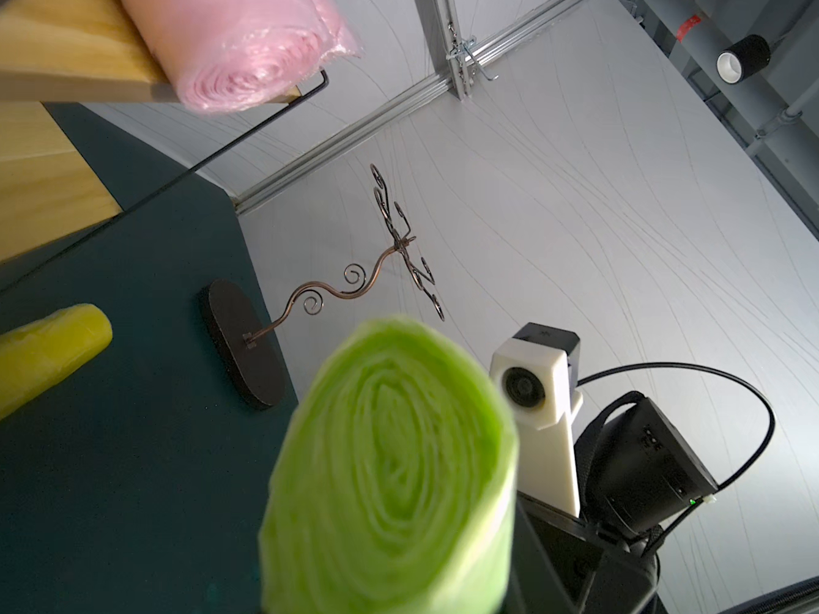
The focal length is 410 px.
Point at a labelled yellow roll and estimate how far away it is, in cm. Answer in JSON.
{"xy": [12, 366], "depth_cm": 32.4}
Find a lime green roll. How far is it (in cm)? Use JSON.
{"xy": [391, 504], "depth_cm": 7.1}
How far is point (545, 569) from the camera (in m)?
0.066
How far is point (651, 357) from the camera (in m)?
0.688
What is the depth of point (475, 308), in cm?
78.5
